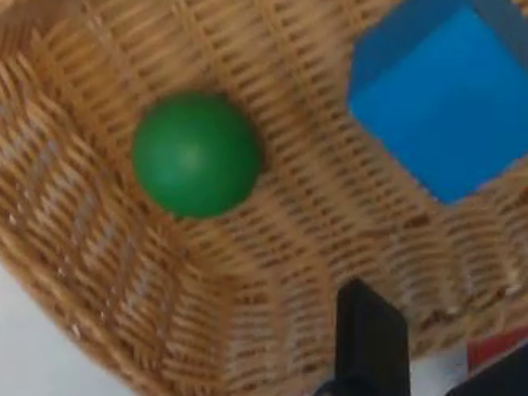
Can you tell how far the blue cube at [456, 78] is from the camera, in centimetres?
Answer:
28.7 centimetres
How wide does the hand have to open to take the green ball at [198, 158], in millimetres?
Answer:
43 millimetres
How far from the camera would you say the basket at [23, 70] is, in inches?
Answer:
13.6 inches
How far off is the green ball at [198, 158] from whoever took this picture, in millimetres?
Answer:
325 millimetres
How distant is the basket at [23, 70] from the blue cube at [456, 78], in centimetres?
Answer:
16.0 centimetres
